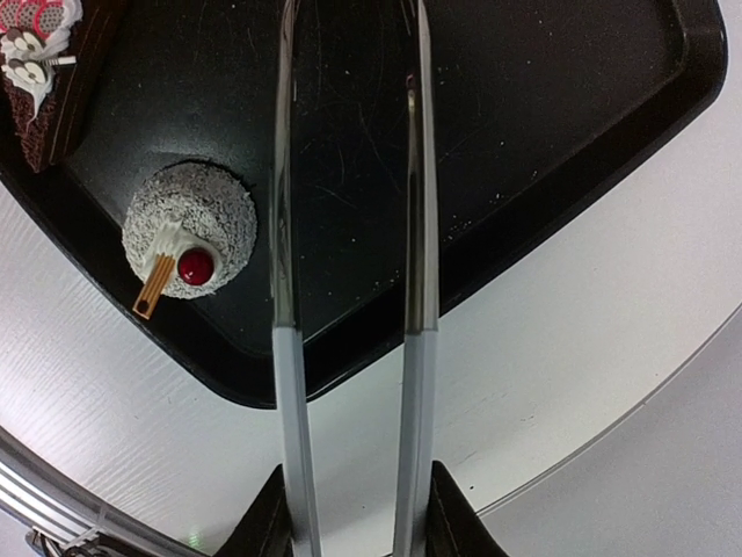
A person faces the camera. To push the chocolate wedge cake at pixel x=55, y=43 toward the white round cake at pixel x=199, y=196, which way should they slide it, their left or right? left
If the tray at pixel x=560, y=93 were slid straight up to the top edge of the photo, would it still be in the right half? yes
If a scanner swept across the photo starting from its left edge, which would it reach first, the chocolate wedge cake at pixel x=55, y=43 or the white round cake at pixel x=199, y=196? the chocolate wedge cake
